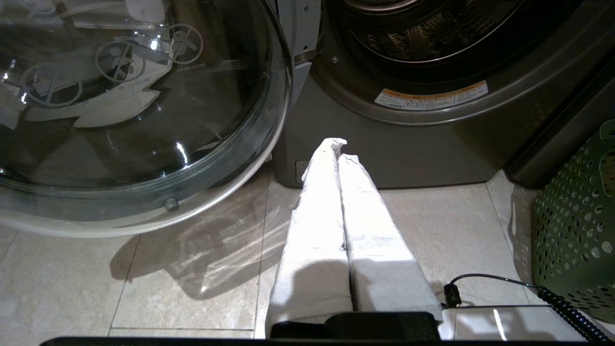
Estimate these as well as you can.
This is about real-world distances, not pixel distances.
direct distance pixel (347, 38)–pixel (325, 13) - 7 centimeters.
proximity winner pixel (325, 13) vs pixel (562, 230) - Pixel (325, 13).
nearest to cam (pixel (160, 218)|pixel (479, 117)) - Pixel (160, 218).
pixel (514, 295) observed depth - 79 centimeters.
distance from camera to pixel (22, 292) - 78 centimeters.
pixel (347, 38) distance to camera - 59 centimeters.
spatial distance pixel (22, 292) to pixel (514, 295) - 124 centimeters.
